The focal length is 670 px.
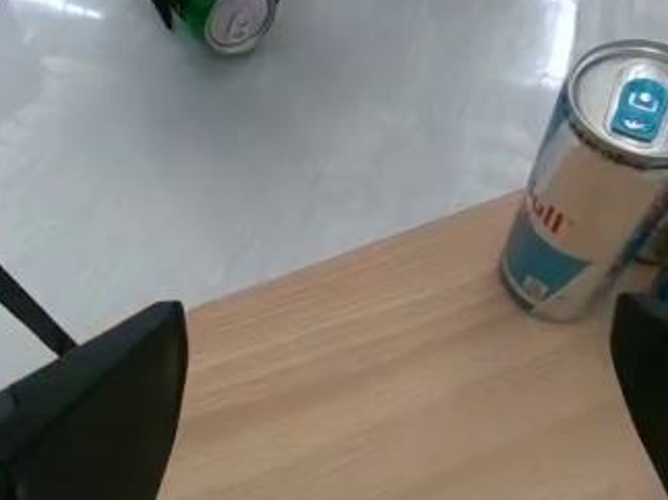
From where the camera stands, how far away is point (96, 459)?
7.2 centimetres

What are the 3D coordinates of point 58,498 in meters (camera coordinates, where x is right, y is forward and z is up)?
(-0.026, 0.065, -0.024)

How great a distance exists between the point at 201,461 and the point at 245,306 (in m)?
0.076

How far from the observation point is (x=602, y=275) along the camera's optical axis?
0.281 metres

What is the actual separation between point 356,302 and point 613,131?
15.8 cm

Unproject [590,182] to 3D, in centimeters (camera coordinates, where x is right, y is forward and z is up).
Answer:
(8.8, 22.9, 2.3)

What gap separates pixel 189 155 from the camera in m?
0.440

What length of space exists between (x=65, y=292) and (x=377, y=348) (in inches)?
7.49

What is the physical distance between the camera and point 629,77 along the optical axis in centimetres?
22.4

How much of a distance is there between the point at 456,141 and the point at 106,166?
0.753 ft

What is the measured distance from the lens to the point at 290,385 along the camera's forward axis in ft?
1.034

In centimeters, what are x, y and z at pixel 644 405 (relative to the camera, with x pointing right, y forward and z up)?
(4.6, 9.9, -2.3)

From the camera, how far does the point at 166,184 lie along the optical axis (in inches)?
16.88

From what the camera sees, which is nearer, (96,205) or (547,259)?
(547,259)

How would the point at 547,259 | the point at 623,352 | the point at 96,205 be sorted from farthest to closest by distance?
the point at 96,205
the point at 547,259
the point at 623,352

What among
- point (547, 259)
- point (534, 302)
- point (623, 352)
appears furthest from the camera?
point (534, 302)

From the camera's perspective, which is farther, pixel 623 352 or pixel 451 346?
pixel 451 346

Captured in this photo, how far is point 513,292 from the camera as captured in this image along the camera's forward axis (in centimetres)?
32.0

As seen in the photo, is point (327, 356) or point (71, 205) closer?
point (327, 356)

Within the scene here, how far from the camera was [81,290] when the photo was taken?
39.2 cm

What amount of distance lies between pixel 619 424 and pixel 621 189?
132 mm

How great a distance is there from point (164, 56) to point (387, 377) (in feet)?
0.989

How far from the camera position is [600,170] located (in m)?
0.222
